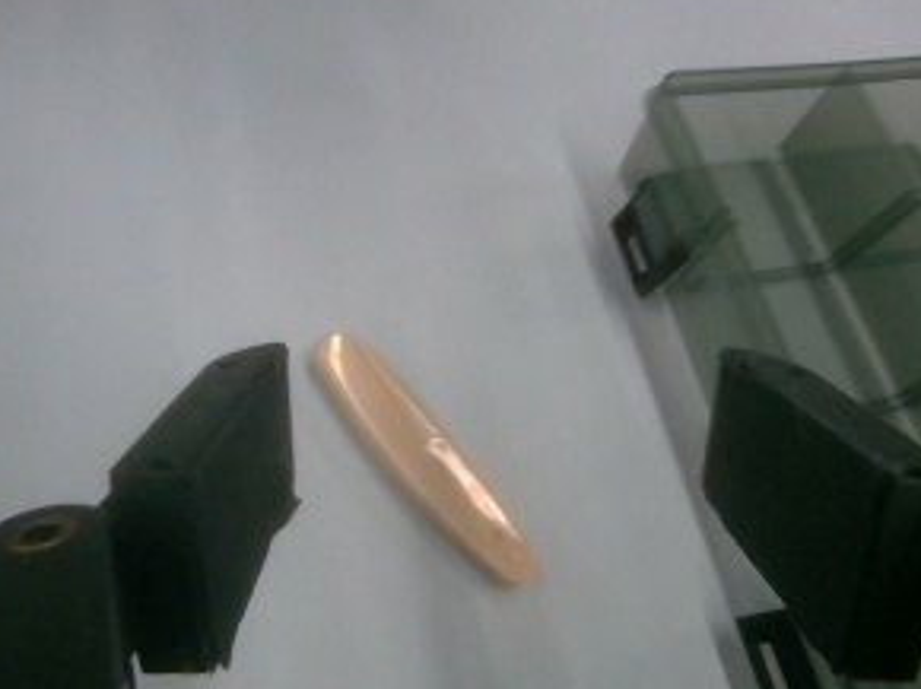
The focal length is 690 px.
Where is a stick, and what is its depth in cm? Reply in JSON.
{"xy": [417, 446], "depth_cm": 17.6}
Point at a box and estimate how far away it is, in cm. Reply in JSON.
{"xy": [878, 249], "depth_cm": 20.5}
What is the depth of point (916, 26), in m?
0.281
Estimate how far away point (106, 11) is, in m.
0.230
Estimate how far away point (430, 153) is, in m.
0.223
